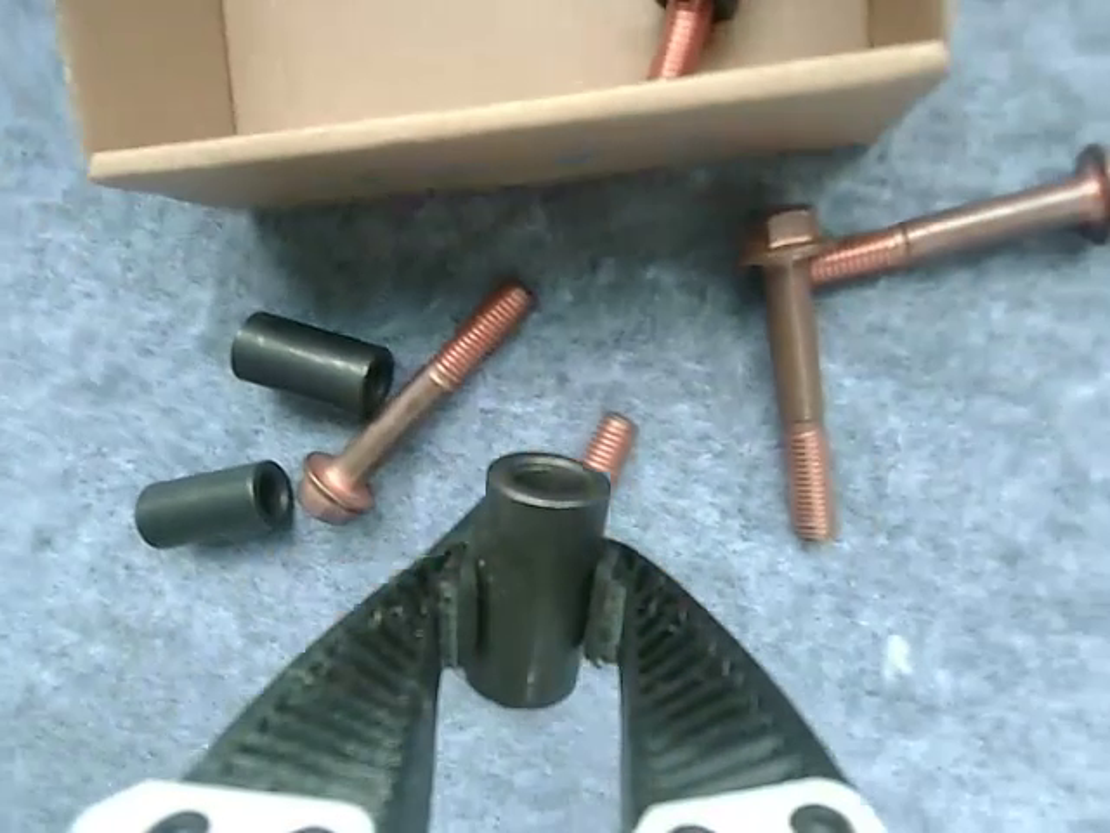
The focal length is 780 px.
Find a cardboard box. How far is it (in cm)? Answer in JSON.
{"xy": [519, 129], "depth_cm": 13.3}
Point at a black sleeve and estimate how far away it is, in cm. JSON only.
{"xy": [529, 564], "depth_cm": 11.1}
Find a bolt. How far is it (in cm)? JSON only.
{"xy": [679, 33], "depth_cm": 16.1}
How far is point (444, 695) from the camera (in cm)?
20.7
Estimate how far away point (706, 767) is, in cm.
8.1
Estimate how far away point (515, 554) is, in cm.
11.1
